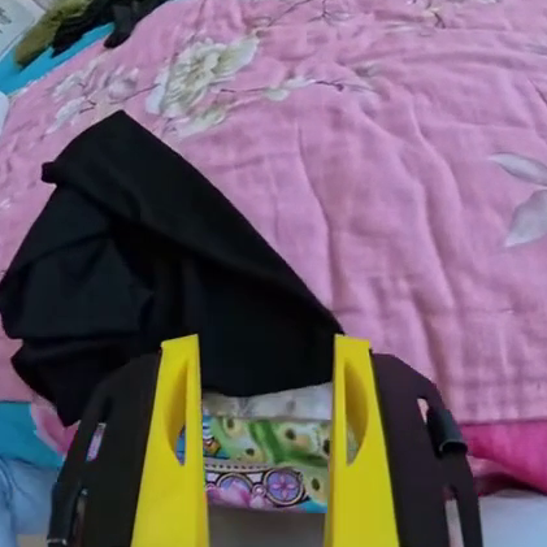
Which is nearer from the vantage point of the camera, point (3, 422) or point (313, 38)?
point (3, 422)

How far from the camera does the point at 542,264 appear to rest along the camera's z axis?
0.197 meters

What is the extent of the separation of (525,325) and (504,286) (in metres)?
0.027

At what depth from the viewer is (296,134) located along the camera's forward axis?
0.313 m

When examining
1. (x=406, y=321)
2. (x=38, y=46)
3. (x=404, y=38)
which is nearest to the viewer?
(x=406, y=321)

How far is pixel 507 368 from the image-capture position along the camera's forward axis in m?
0.182

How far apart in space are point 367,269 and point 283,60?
306 mm

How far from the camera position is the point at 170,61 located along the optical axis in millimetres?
519

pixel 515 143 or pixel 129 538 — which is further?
pixel 515 143

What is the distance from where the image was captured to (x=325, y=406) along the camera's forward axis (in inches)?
8.52

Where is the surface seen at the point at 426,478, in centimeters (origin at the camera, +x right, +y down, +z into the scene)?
(3.3, 4.2, 6.5)

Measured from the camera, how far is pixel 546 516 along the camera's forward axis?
146mm

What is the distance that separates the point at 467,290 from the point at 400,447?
162 millimetres

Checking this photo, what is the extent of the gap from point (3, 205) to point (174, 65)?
34.3 centimetres

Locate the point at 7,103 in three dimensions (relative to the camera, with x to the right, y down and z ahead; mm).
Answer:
(-677, -474, 755)

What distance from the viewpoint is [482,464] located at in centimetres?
17.9

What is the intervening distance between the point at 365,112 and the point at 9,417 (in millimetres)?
477

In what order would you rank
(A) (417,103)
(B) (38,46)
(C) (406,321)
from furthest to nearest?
(B) (38,46), (A) (417,103), (C) (406,321)

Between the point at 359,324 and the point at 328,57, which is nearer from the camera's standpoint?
the point at 359,324

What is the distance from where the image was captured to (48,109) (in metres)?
0.621

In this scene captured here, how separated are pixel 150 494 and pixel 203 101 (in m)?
0.435

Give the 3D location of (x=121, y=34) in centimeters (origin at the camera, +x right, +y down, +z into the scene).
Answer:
(-30.8, -51.5, 65.1)

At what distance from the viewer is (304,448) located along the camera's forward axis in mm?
219
